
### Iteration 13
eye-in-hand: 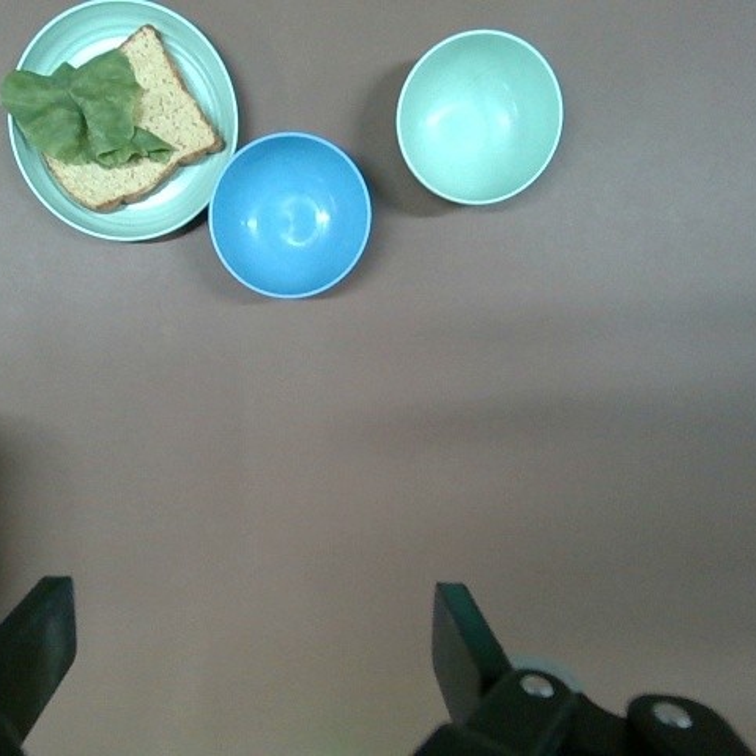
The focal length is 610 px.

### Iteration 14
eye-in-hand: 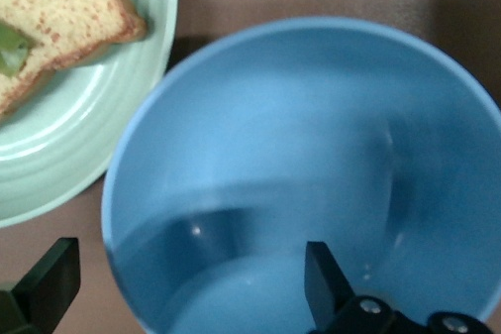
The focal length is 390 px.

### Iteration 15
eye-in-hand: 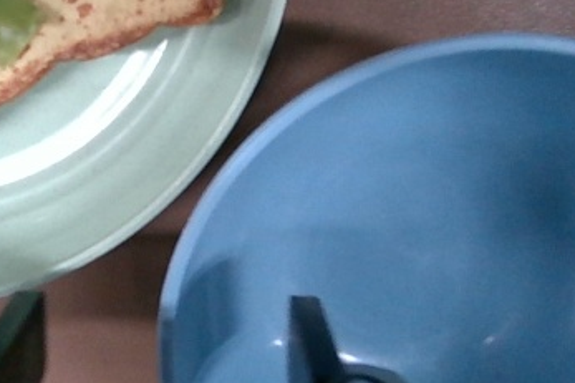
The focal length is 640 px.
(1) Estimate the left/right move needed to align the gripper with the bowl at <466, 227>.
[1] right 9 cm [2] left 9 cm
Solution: [1] right 9 cm
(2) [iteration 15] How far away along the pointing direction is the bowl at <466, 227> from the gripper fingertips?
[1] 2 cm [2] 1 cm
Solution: [1] 2 cm
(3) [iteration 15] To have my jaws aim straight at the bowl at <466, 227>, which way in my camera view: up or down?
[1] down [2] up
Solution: [2] up
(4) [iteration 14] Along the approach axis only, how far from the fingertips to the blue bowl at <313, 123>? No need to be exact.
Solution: 1 cm
